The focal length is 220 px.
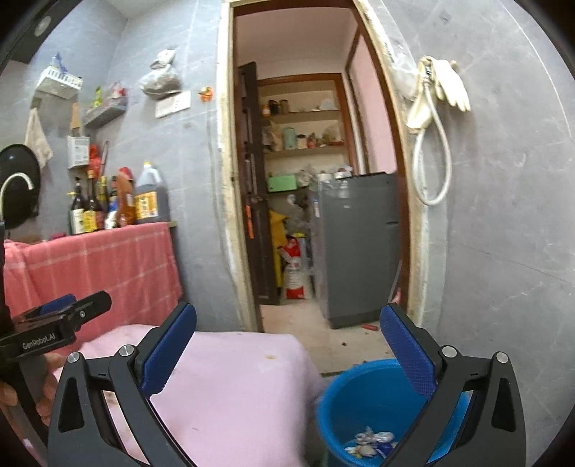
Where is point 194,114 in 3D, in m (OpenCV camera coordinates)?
(-0.360, -0.499, 0.724)

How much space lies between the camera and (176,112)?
722mm

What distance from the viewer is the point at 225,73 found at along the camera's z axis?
2.288 ft

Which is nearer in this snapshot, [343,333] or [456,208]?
[456,208]

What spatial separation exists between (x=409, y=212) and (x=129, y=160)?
1220 mm

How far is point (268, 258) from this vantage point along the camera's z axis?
1625mm

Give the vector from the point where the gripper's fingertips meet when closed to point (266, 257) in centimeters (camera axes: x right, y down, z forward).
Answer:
(-13.8, 9.5, 149.0)

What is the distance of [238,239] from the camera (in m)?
0.803

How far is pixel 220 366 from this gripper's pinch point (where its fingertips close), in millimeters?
263

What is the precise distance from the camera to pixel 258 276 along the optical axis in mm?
1637

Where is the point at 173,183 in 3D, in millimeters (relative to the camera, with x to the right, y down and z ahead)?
(-438, -222, 767)

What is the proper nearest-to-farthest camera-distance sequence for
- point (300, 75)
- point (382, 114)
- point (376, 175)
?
point (376, 175)
point (382, 114)
point (300, 75)

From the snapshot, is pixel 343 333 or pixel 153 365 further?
pixel 343 333

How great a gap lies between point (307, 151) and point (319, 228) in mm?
1060

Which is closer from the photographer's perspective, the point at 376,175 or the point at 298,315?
the point at 376,175

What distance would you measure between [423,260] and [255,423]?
81.4cm

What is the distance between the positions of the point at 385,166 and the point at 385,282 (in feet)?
2.606

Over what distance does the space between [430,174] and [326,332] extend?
100.1cm

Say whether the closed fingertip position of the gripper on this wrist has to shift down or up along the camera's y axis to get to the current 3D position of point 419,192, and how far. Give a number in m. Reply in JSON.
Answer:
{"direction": "up", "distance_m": 0.188}

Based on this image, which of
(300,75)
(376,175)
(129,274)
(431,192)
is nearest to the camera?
(129,274)

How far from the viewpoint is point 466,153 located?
0.506 meters

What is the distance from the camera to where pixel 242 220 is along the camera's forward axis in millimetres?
821

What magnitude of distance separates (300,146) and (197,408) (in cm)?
207.1

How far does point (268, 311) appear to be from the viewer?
1571 mm

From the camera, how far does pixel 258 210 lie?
157.1 centimetres

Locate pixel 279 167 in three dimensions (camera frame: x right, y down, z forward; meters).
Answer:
(-0.054, -0.679, 2.015)

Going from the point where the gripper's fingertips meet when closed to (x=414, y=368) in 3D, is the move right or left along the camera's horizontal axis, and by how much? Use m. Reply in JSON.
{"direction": "right", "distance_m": 0.051}
